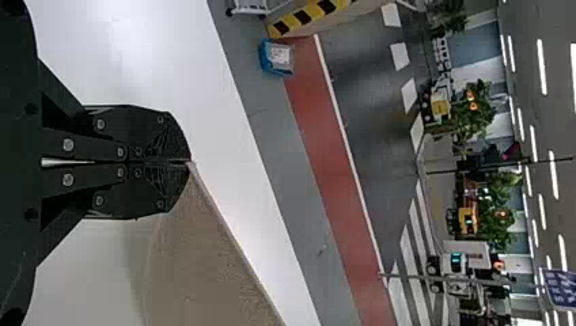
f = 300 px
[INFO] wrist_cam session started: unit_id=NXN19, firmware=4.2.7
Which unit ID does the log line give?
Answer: The log line gives the unit ID as NXN19.
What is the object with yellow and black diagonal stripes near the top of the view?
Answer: It looks like a barrier or block edge with hazard striping.
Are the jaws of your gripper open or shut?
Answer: The gripper's jaws are shut, or very nearly so, at their tips.
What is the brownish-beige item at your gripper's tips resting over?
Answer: The white tabletop.
Which object has the greater depth, the white table @ (204, 102) or the blue bin @ (265, 56)?
Answer: The blue bin.
